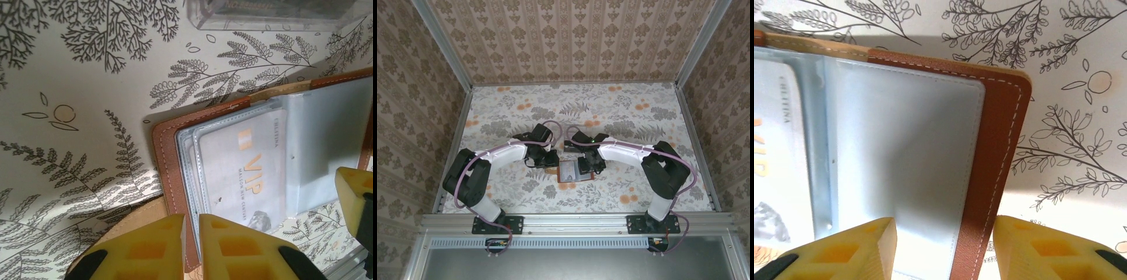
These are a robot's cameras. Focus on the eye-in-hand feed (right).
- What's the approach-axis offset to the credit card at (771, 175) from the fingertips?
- about 1.4 centimeters
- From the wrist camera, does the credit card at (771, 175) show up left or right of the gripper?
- left
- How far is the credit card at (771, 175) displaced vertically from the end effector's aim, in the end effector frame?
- up 1.6 centimeters
